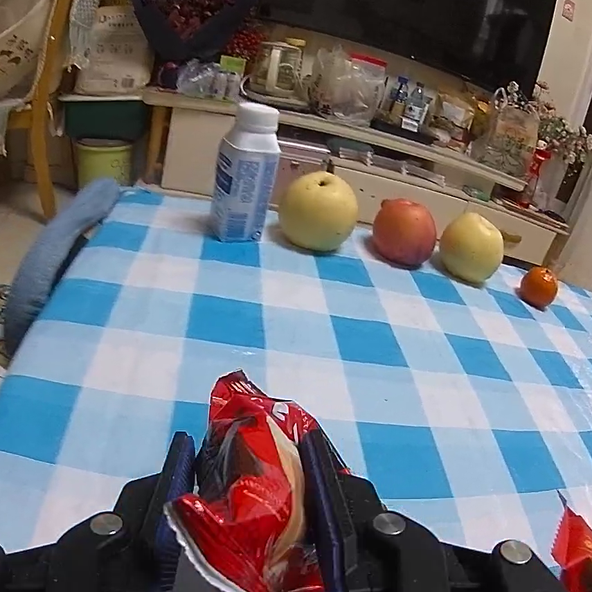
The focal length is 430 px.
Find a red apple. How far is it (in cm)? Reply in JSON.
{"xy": [404, 231], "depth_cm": 41.8}
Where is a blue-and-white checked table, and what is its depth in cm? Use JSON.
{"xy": [428, 383], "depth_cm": 29.6}
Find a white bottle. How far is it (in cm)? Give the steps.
Position in the image: (245, 183)
Endpoints: (214, 167), (276, 179)
Size in the image = sqrt((276 - 214)^2 + (179 - 167)^2) = 63 px
Real size: about 5.9 cm
Distance = focal length * real size / size in the image = 430 * 5.9 / 63 = 40.3 cm
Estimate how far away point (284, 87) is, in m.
1.241
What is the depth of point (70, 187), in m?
1.497
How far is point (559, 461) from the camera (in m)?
0.250
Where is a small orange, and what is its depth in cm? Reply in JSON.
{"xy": [539, 286], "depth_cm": 43.4}
